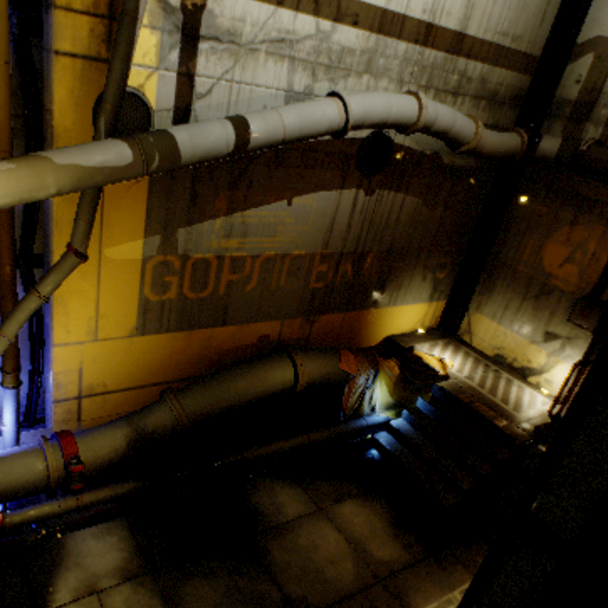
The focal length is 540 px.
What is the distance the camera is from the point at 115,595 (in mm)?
6576

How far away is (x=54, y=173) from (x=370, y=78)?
565 centimetres

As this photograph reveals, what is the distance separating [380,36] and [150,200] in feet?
15.0

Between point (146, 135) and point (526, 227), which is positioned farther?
point (526, 227)

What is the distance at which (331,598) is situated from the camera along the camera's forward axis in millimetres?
7331

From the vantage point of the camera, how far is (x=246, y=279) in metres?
9.62

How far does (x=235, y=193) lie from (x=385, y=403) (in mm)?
5644

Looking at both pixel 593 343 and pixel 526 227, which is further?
pixel 526 227

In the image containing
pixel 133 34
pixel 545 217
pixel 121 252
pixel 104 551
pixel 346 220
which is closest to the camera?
pixel 133 34

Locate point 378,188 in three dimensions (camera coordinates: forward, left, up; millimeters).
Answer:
(10566, -1385, 2149)

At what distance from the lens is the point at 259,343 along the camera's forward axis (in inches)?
414

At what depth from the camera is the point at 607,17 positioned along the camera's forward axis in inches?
425

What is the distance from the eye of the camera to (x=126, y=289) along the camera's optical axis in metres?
8.29

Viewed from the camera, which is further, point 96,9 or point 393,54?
point 393,54

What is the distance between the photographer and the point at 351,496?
367 inches

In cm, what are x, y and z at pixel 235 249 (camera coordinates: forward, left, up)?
(920, 119, 90)

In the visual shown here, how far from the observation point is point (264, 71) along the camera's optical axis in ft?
26.6

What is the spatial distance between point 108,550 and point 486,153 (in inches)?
355

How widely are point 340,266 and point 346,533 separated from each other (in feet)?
16.5

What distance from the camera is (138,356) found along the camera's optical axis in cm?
897

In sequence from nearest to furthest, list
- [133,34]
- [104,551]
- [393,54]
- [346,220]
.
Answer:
[133,34]
[104,551]
[393,54]
[346,220]

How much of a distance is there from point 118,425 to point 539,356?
902 centimetres

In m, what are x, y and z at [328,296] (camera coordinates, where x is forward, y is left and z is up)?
(11.09, -0.46, 0.11)
